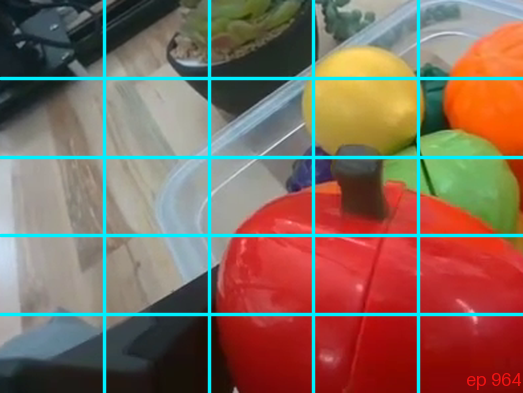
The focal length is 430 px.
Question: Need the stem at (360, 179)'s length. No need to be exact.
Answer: About 11 millimetres.

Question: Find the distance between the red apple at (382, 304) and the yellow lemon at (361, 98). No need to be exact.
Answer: About 102 millimetres.

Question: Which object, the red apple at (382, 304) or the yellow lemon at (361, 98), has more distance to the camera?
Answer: The yellow lemon.

